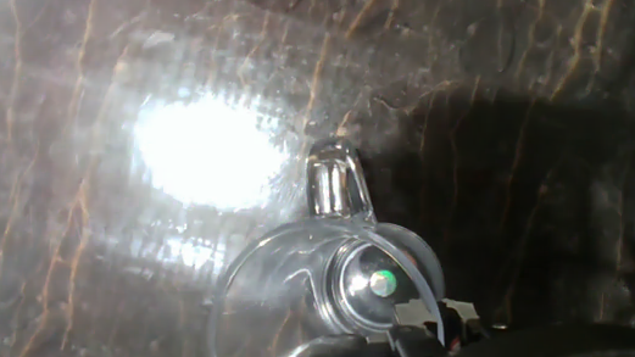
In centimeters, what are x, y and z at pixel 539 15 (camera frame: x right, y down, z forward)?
(15.1, -11.1, 37.6)

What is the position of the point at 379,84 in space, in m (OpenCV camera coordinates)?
(0.042, -0.063, 0.370)

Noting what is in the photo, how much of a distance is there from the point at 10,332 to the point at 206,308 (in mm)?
124

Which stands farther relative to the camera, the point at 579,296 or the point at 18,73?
the point at 579,296

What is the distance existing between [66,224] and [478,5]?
30.7 cm

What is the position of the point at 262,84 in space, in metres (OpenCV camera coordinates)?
(-0.036, -0.061, 0.366)

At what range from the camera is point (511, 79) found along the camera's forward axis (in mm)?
376

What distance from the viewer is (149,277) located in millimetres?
364

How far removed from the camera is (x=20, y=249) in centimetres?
35.9

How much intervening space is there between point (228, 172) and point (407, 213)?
124mm

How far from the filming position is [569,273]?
0.38 metres

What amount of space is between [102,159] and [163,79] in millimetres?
64

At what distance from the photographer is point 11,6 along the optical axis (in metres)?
0.36

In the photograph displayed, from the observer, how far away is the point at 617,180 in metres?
0.38

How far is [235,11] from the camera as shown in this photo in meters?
0.36

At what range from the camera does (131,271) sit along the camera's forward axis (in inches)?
14.32

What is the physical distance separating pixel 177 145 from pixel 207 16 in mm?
85

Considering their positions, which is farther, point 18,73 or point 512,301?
point 512,301

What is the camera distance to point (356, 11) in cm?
36.8

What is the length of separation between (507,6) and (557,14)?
0.04 meters
